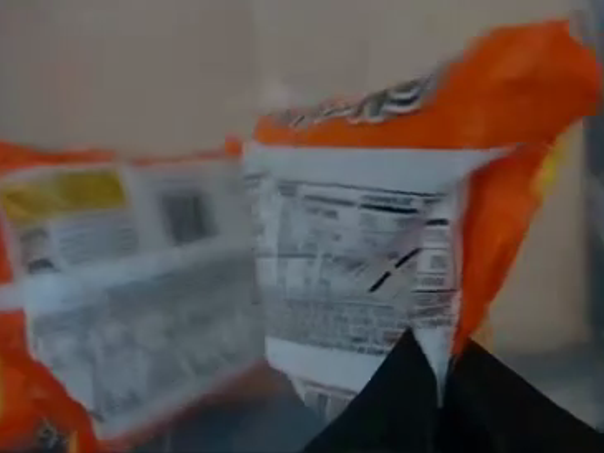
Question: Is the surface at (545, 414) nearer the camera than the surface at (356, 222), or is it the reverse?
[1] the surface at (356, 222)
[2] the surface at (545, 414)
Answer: 2

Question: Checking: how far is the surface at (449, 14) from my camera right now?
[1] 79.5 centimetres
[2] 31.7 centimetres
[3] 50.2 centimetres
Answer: 2

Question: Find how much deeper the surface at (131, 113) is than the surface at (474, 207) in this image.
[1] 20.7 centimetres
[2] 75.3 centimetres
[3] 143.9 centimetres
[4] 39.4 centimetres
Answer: 1

